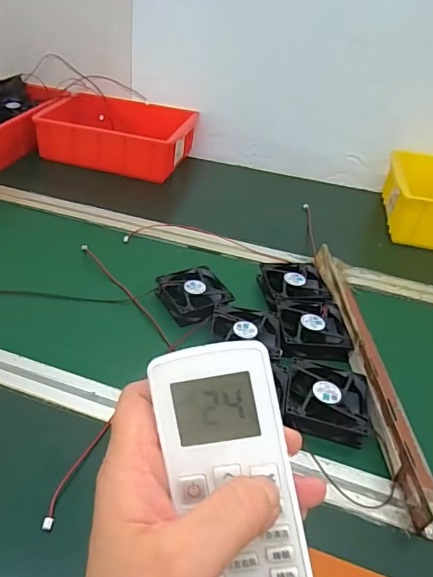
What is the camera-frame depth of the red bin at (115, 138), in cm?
94.3
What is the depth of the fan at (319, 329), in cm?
56.2
